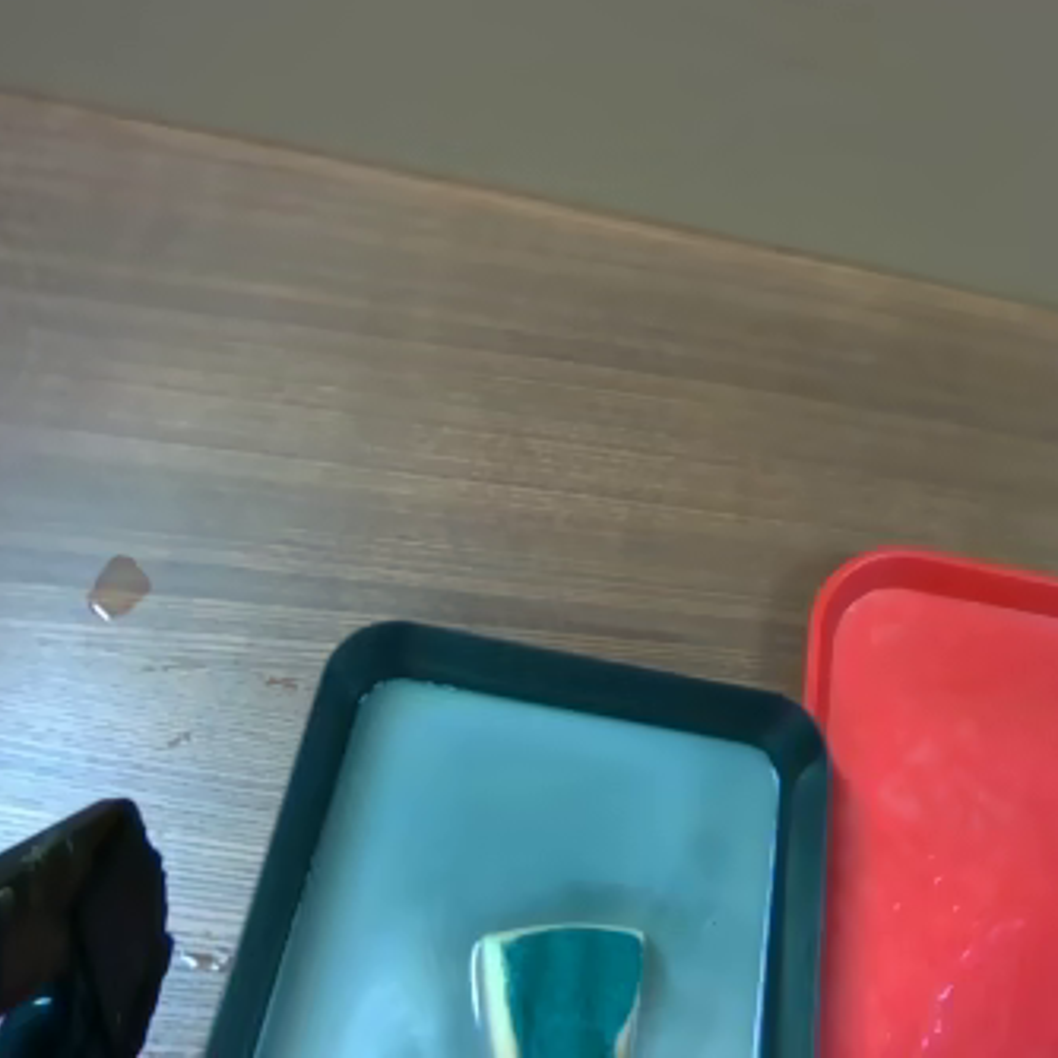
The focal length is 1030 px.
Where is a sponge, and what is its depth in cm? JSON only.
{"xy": [559, 974], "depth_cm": 33.4}
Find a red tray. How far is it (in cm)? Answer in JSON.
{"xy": [1043, 707], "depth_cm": 44.7}
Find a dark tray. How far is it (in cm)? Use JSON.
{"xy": [432, 657], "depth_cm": 39.8}
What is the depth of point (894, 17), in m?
0.44
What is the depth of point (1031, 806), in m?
0.42
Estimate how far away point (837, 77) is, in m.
0.47
